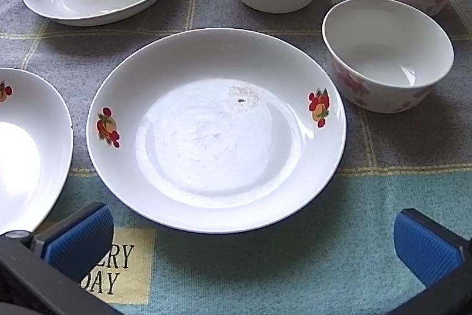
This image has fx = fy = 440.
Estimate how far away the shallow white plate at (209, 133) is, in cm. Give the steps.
True size ≈ 18.0 cm
Edges: (87, 131), (346, 131)
Size in the image = 346 − 87 = 259 px
Depth = focal length × true size ÷ size in the image = 440 × 18.0 ÷ 259 = 30.6 cm
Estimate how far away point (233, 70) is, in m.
0.359
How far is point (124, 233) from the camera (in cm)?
27.4
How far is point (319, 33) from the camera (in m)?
0.413
